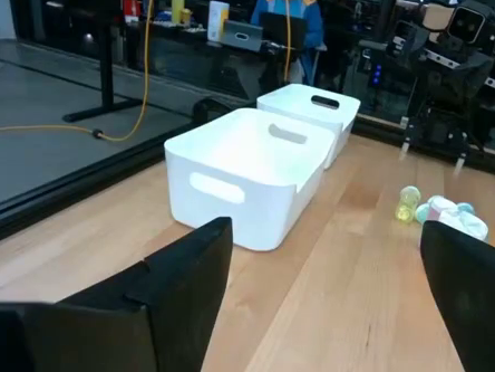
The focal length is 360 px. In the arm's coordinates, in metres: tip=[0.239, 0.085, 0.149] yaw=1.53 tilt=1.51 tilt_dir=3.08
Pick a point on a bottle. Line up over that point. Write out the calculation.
Bottle: pixel (409, 199)
Going straight down, the gripper lands: below the image
Error right in the image ≈ 0.173 m
Error up in the image ≈ 0.339 m
Image right, in the arm's axes = (cos(yaw), sin(yaw)) = (cos(1.53), sin(1.53)) = (0.041, 0.999)
Image up, in the arm's axes = (-sin(yaw), cos(yaw)) = (-0.999, 0.041)
Move = error right · image right + error up · image up = 0.173 · (0.041, 0.999) + 0.339 · (-0.999, 0.041) = (-0.332, 0.187) m
Goal = tip + move = (0.239, 0.085) + (-0.332, 0.187) = (-0.093, 0.272) m
Length of the move = √((-0.332)² + 0.187²) = 0.381 m
Lined up already (within 0.02 m)? 0.381 ≥ 0.02, so no
